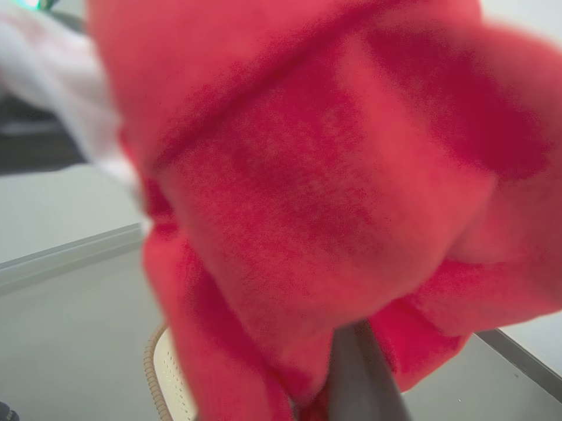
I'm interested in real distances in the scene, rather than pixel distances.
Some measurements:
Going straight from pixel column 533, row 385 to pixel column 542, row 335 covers 12.3 cm.
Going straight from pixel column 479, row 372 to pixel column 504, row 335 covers 9.6 cm.
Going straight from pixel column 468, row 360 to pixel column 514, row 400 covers 10.6 cm.
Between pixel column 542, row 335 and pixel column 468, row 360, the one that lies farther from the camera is pixel column 468, row 360.
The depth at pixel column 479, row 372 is 52.0 cm.
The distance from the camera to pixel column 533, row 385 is 47.5 cm.
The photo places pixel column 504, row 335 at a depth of 51.1 cm.
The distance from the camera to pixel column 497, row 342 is 52.8 cm.
